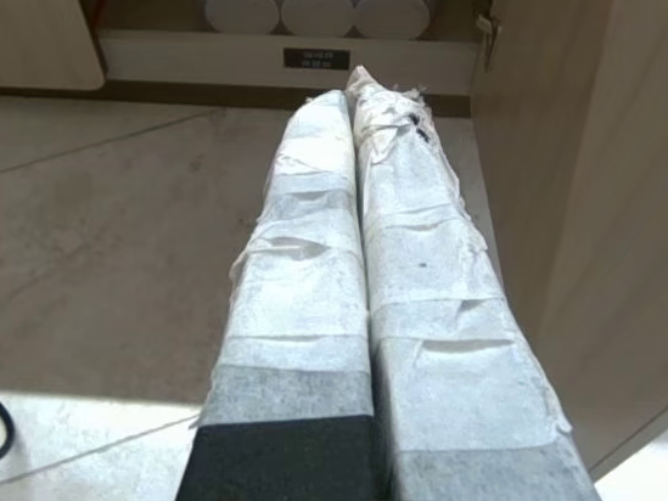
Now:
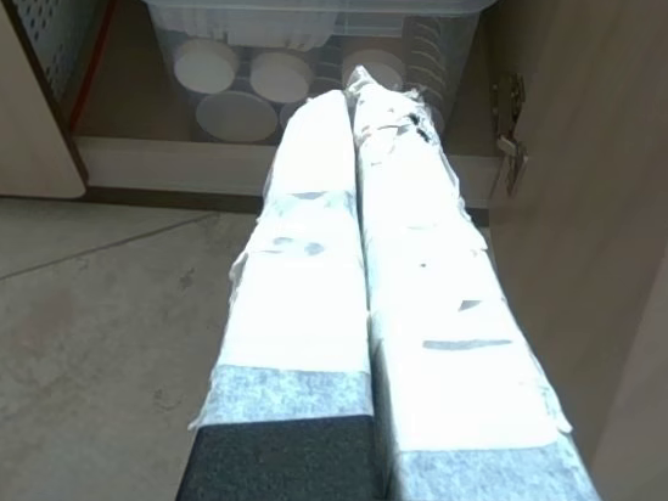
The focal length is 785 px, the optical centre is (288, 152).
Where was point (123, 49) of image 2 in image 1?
out of view
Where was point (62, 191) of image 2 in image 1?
[84, 83]
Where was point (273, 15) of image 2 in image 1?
out of view
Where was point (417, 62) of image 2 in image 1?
out of view
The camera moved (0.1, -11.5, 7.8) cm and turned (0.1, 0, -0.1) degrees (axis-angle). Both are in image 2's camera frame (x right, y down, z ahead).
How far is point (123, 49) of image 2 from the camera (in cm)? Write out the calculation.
Same point in image 1: out of view, so can't triangulate
Estimated depth: about 86.6 cm
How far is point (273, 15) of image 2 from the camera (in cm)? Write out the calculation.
Same point in image 1: out of view, so can't triangulate
Estimated depth: about 61.4 cm
